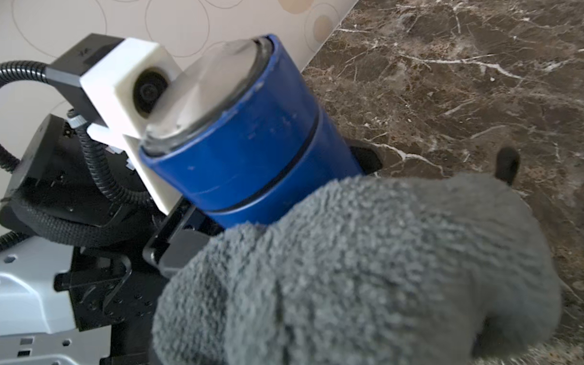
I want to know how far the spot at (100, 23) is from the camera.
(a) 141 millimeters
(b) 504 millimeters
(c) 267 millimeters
(b) 504 millimeters
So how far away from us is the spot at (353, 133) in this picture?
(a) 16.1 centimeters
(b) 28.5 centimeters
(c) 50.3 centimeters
(c) 50.3 centimeters
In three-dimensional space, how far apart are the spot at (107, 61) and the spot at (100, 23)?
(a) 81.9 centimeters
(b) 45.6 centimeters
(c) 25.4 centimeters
(b) 45.6 centimeters
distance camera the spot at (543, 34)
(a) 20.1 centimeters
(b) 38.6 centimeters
(b) 38.6 centimeters
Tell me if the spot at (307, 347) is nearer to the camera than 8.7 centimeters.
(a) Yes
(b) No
(a) Yes
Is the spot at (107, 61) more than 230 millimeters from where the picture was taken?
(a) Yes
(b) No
(b) No
